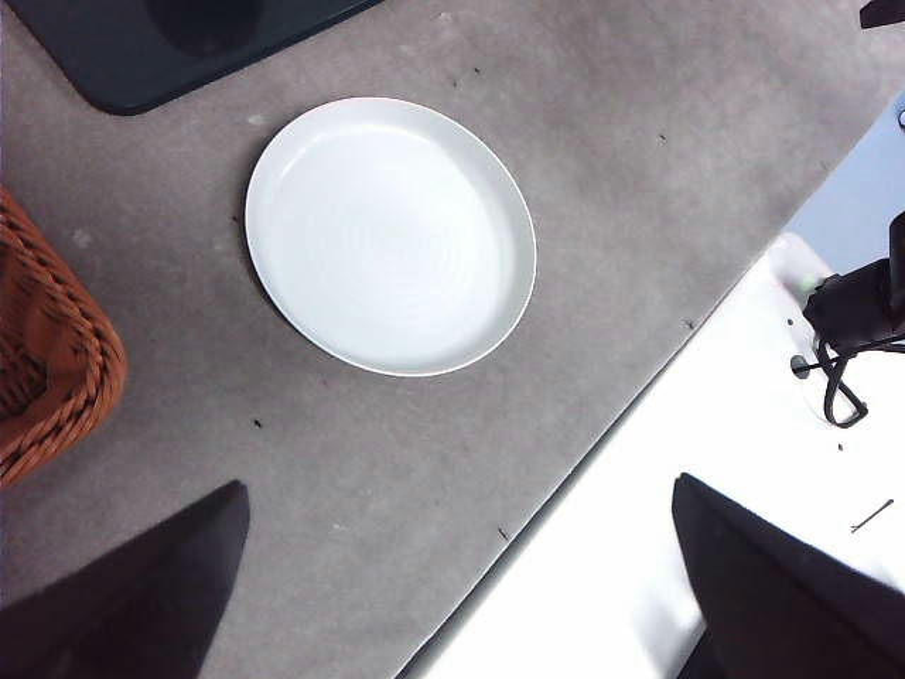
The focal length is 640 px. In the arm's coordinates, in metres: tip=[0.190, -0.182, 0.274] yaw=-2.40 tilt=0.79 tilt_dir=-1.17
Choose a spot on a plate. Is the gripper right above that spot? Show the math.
Plate: pixel (392, 234)
Going straight down, the gripper lands at: (317, 559)
Gap right in the image ≈ 0.030 m
Gap up in the image ≈ 0.199 m
Image right, in the arm's axes = (cos(yaw), sin(yaw)) = (cos(-2.40), sin(-2.40)) = (-0.737, -0.675)
Image up, in the arm's axes = (-sin(yaw), cos(yaw)) = (0.675, -0.737)
Move = gap right * image right + gap up * image up = 0.030 * (-0.737, -0.675) + 0.199 * (0.675, -0.737) = (0.112, -0.167) m
Target = tip + move = (0.190, -0.182) + (0.112, -0.167) = (0.302, -0.349) m
Distance to move = sqrt(0.112^2 + (-0.167)^2) = 0.201 m
Lined up (within 0.02 m)? 0.201 >= 0.02, so no
